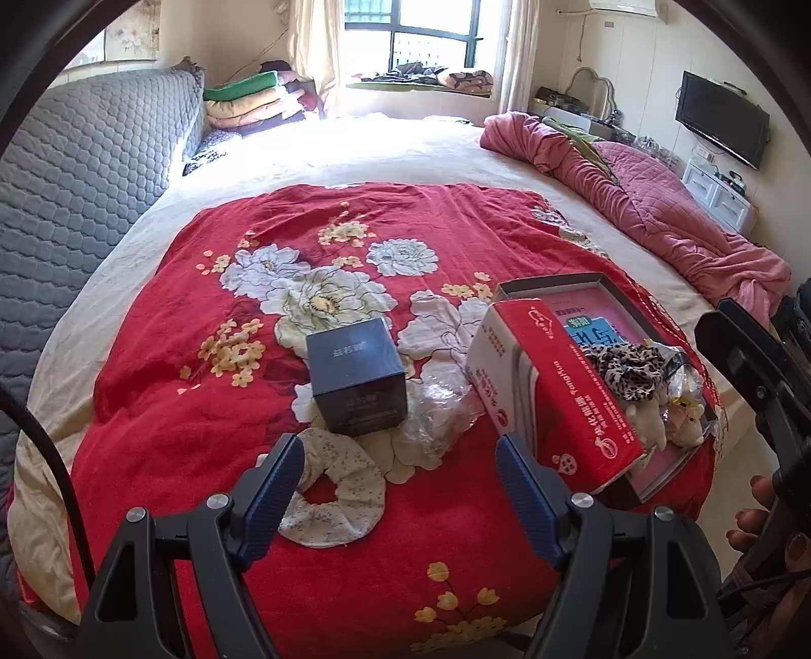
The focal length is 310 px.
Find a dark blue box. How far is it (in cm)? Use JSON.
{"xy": [356, 367], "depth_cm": 24.5}
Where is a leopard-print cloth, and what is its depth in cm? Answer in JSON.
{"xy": [632, 369], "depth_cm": 24.3}
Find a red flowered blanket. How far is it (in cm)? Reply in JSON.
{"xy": [204, 376], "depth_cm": 30.2}
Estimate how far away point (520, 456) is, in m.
0.097
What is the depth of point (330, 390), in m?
0.230
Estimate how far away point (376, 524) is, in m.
0.220
